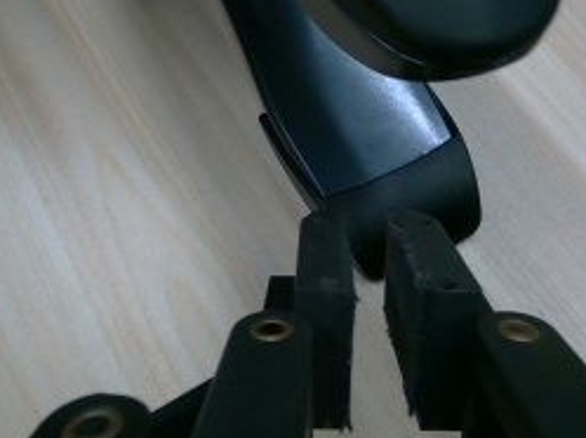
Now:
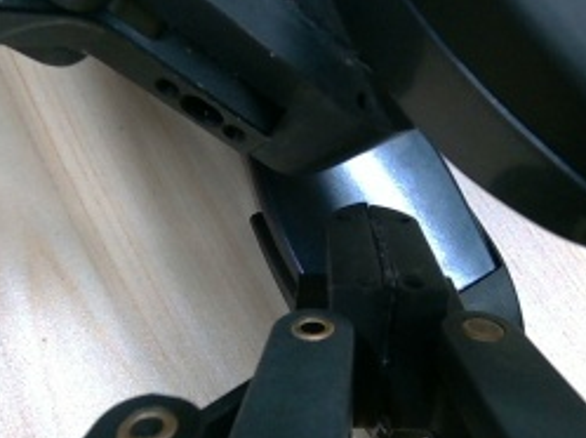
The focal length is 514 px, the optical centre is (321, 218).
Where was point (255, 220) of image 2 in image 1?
[262, 120]
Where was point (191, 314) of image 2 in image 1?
[220, 193]
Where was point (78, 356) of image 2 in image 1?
[141, 228]
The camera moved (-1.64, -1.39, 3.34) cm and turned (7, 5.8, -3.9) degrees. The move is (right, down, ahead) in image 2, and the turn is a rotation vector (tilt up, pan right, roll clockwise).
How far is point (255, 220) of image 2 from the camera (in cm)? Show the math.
Same point in image 1: (262, 120)
Lens distortion: small
Corrected for the turn = (262, 120) rotated by (-7, -5.8, 3.9) degrees = (215, 177)
Parallax in y = 177 - 220 = -43 px
Pixels from centre = 177 - 218 = -41 px
Depth = (focal length · move down - pixels from centre · move ahead) / parallax = (514 · (-1.39) - (-41) · 3.34) / (-43) = (-714.46 - (-136.94)) / (-43) = -577.52 / (-43) = 13.4 cm
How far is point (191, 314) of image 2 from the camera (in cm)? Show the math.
Same point in image 1: (220, 193)
Lens distortion: small
Corrected for the turn = (220, 193) rotated by (-7, -5.8, 3.9) degrees = (164, 247)
Parallax in y = 247 - 314 = -67 px
Pixels from centre = 247 - 218 = 29 px
Depth = (focal length · move down - pixels from centre · move ahead) / parallax = (514 · (-1.39) - 29 · 3.34) / (-67) = (-714.46 - 96.86) / (-67) = -811.32 / (-67) = 12.1 cm
